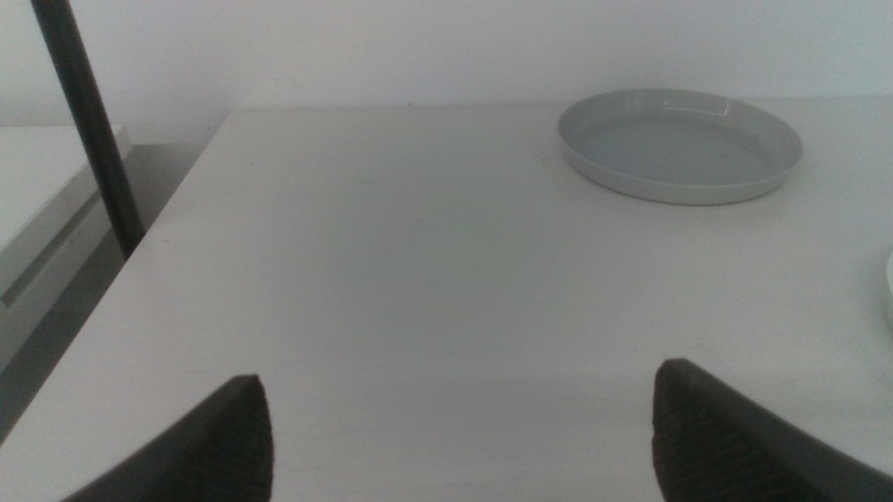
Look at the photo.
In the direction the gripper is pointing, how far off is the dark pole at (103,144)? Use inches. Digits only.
12.1
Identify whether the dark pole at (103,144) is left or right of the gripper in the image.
left
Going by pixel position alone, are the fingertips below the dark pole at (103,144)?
yes
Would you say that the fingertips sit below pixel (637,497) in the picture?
no
